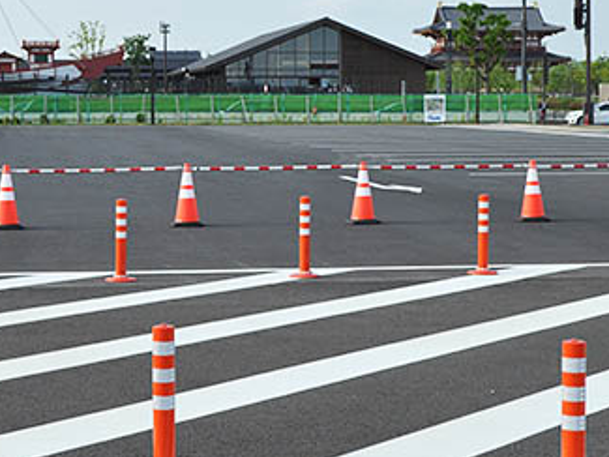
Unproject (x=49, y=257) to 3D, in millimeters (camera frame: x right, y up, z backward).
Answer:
(-2755, -314, -14946)

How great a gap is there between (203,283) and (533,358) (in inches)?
171

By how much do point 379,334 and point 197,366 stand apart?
1.72 meters

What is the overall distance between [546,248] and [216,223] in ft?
15.8

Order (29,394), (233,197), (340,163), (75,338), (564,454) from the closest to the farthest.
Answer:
(564,454) < (29,394) < (75,338) < (233,197) < (340,163)

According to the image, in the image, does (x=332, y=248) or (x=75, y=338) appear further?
(x=332, y=248)

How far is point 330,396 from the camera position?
8.18 metres

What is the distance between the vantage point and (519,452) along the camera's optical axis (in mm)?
6897

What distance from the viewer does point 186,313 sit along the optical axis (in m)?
11.1

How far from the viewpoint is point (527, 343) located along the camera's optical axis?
980 cm

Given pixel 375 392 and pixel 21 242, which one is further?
pixel 21 242

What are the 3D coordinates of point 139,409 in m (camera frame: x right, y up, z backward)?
(-0.93, -1.01, -7.80)

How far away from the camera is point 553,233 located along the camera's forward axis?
1729 cm

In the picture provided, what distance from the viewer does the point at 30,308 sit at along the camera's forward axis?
11456mm

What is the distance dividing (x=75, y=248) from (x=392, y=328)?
6340 mm

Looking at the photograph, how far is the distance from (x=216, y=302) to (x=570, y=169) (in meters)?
20.0

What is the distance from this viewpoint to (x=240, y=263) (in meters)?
14.4

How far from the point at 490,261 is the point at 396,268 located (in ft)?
3.99

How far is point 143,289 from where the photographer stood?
12.5 meters

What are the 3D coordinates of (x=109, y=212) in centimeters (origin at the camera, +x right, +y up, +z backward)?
(-286, 23, -2028)

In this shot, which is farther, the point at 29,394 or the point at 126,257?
the point at 126,257

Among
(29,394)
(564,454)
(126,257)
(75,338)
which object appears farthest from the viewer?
(126,257)

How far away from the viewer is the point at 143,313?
1112 centimetres
